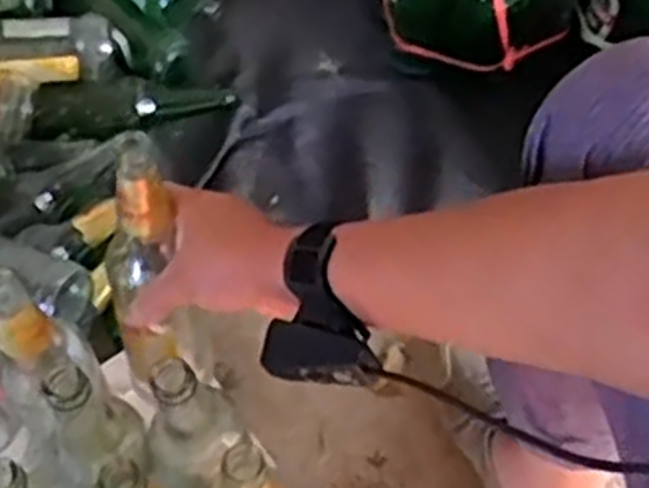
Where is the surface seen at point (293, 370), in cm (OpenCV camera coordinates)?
(-2.0, 7.8, 61.0)

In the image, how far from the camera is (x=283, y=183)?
3.759 ft

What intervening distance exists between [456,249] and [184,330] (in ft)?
1.299

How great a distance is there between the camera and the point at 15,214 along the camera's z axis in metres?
1.082

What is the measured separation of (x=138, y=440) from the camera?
0.683m

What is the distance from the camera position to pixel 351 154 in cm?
115.1

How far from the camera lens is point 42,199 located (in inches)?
42.02

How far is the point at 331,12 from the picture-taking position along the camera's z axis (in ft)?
4.388

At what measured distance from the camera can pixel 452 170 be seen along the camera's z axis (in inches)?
46.33

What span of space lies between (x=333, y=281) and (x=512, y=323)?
14.1cm

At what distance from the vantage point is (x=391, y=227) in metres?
0.552

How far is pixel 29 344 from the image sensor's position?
0.666 meters

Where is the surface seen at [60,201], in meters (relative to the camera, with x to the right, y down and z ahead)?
(-0.290, -0.047, 1.084)

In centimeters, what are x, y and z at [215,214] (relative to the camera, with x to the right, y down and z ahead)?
(-7.7, -2.1, 69.7)
